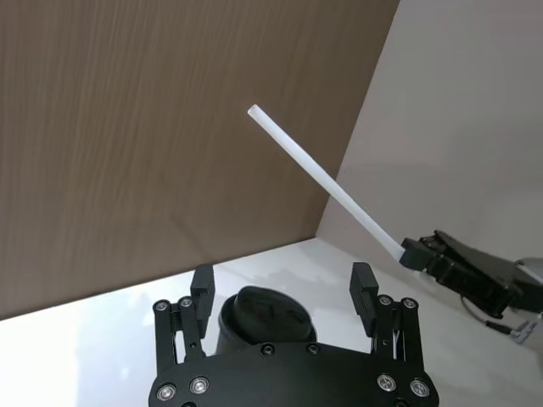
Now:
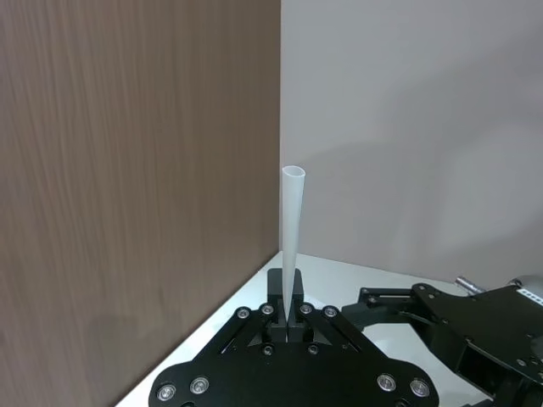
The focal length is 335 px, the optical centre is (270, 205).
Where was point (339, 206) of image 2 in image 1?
[405, 196]
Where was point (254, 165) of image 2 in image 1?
[340, 135]
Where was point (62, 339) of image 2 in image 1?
[173, 195]
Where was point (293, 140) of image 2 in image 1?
[381, 125]
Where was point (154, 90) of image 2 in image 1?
[288, 37]
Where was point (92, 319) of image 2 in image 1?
[193, 192]
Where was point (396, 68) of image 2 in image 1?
[500, 77]
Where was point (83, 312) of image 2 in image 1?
[190, 184]
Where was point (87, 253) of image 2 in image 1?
[207, 141]
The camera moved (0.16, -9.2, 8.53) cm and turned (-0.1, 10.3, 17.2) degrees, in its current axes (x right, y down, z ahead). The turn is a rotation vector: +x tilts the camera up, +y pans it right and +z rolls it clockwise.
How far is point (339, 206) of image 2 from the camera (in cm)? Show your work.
Match in image 1: (405, 196)
Lens distortion: small
Corrected for the turn = (405, 196) rotated by (0.1, -10.3, -17.2) degrees = (332, 167)
Shift in y = 167 − 206 = -39 px
Pixels from centre = 167 − 205 = -38 px
Depth = (focal length × move down − pixels from centre × move ahead) / shift = (335 × (-9.2) − (-38) × 8.53) / (-39) = (-3082 − (-324.14)) / (-39) = -2757.86 / (-39) = 70.7 cm
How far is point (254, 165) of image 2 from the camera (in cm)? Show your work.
Match in image 1: (340, 135)
Lens distortion: small
Corrected for the turn = (340, 135) rotated by (0.1, -10.3, -17.2) degrees = (256, 127)
Shift in y = 127 − 165 = -38 px
Pixels from centre = 127 − 205 = -78 px
Depth = (focal length × move down − pixels from centre × move ahead) / shift = (335 × (-9.2) − (-78) × 8.53) / (-38) = (-3082 − (-665.34)) / (-38) = -2416.66 / (-38) = 63.6 cm
